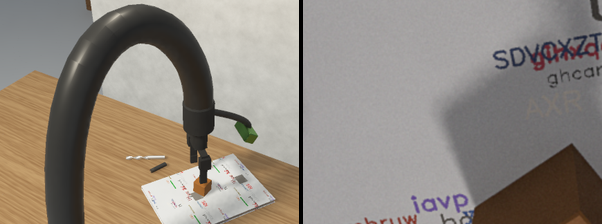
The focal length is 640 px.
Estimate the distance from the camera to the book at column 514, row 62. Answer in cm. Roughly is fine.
14 cm from the camera.
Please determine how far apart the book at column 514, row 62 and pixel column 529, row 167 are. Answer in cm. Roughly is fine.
roughly 3 cm
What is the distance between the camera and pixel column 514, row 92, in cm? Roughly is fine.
Approximately 14 cm.
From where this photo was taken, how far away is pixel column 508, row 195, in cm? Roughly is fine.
Roughly 15 cm from the viewpoint.
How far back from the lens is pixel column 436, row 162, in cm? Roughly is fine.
It's about 15 cm away.
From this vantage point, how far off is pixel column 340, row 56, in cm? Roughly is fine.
It's about 14 cm away.
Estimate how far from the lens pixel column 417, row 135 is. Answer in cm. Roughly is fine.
Its depth is about 15 cm.
